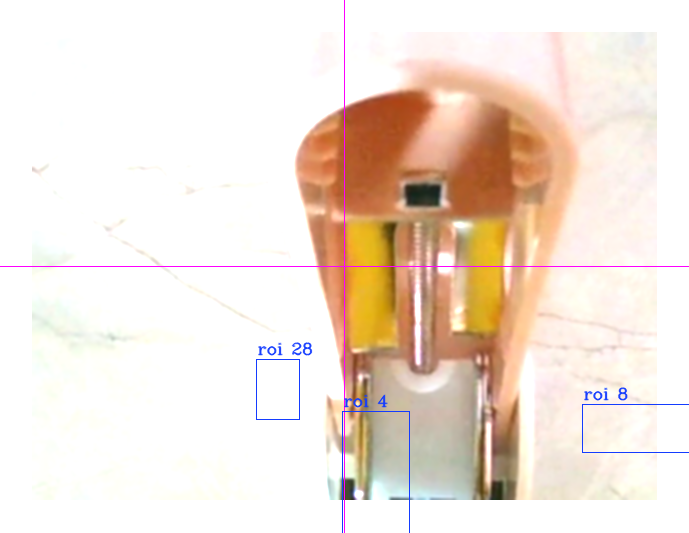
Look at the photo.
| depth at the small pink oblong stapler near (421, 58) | 5.1 centimetres |
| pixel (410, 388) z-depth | 9.0 centimetres |
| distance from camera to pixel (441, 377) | 8.9 centimetres |
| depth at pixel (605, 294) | 11.5 centimetres |
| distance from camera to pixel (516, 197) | 6.3 centimetres |
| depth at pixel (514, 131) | 6.0 centimetres |
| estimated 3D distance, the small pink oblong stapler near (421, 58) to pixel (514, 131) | 1.3 centimetres |
